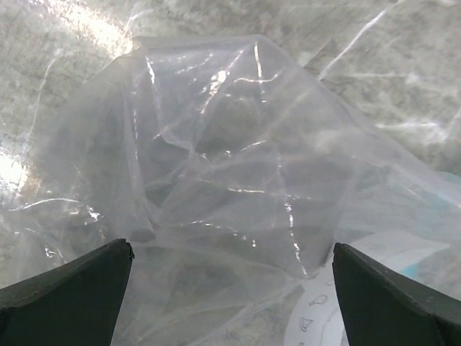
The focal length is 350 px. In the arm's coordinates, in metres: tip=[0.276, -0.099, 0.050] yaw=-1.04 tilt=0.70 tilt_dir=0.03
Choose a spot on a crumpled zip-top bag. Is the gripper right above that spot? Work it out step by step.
Crumpled zip-top bag: pixel (229, 151)
Spot straight below the gripper: (205, 221)
Offset right in the image ≈ 0.013 m
Offset up in the image ≈ 0.036 m
Image right, in the arm's axes = (cos(yaw), sin(yaw)) = (cos(-1.04), sin(-1.04)) = (0.506, -0.862)
Image up, in the arm's axes = (-sin(yaw), cos(yaw)) = (0.862, 0.506)
Move = offset right × image right + offset up × image up = 0.013 × (0.506, -0.862) + 0.036 × (0.862, 0.506) = (0.038, 0.007) m
Goal = tip + move = (0.276, -0.099) + (0.038, 0.007) = (0.314, -0.092) m
Distance to move = √(0.038² + 0.007²) = 0.039 m
Lined up (within 0.02 m)? 0.039 ≥ 0.02, so no
